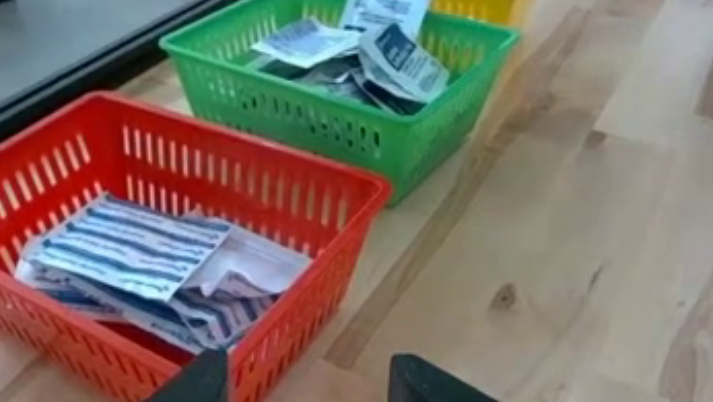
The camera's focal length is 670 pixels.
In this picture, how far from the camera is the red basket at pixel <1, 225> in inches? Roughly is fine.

10 inches

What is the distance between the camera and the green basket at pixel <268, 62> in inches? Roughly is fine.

13 inches

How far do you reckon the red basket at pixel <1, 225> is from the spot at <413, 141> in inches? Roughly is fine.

7 inches

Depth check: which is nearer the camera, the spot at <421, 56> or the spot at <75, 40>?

the spot at <421, 56>

